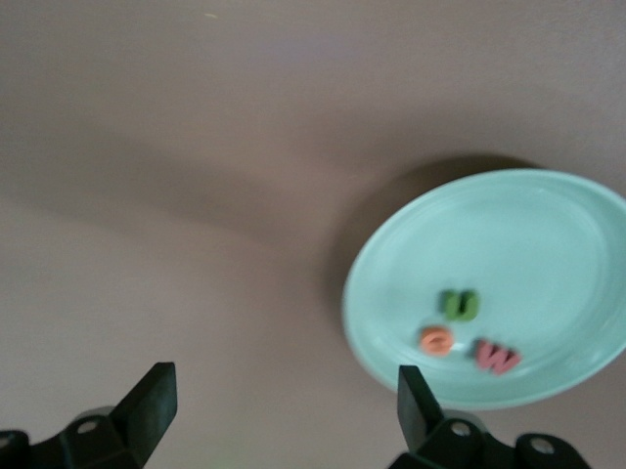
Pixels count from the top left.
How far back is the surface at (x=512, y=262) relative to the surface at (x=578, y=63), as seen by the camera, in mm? 53 millimetres.
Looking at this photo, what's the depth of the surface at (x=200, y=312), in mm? 313 millimetres.
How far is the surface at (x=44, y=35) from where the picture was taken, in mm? 221 millimetres.
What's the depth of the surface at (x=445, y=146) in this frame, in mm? 231 millimetres.
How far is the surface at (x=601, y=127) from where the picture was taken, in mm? 218 millimetres.
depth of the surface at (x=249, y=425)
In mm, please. 379 millimetres.
